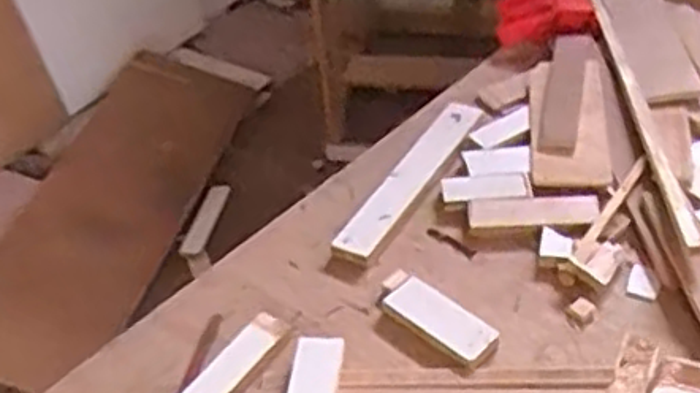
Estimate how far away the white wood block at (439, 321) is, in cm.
91.2
